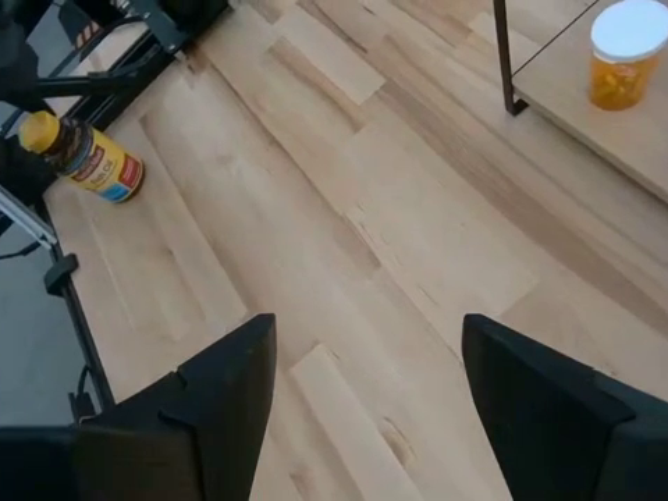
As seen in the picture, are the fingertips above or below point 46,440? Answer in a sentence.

The fingertips appear above point 46,440 in the picture.

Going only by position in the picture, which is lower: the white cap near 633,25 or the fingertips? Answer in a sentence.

In the picture, the fingertips appear lower than the white cap near 633,25.

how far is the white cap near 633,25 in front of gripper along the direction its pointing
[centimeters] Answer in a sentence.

Along the tool axis, the white cap near 633,25 sits beyond the tool tip by 22.5 centimeters.

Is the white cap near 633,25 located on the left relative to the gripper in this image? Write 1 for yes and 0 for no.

0

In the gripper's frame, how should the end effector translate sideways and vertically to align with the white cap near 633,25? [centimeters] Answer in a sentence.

Aligning the claw with the white cap near 633,25 in the end effector's frame takes 18.5 centimeters to the right and 9.3 centimeters up.

